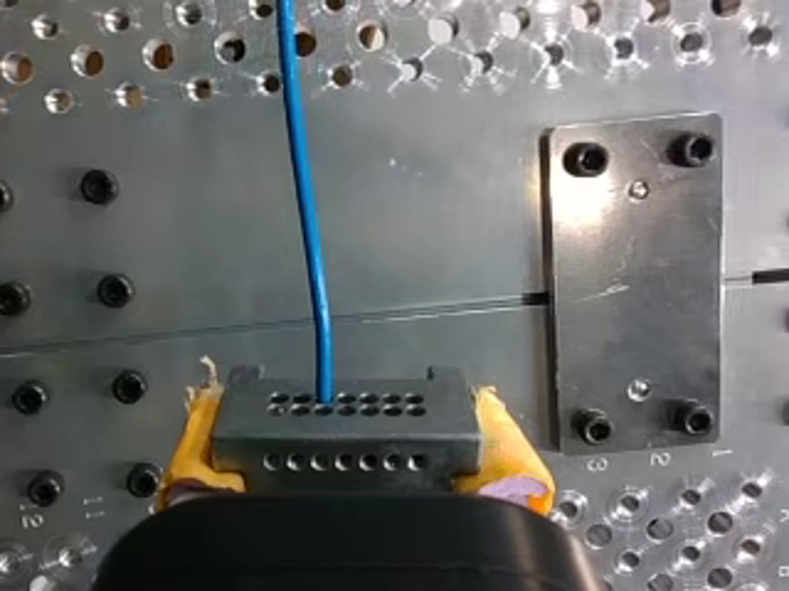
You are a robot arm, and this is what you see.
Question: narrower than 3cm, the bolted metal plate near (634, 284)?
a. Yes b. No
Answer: b.

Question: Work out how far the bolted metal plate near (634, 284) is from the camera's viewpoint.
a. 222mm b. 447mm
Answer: a.

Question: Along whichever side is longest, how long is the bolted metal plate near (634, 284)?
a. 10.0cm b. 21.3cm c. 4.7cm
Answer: a.

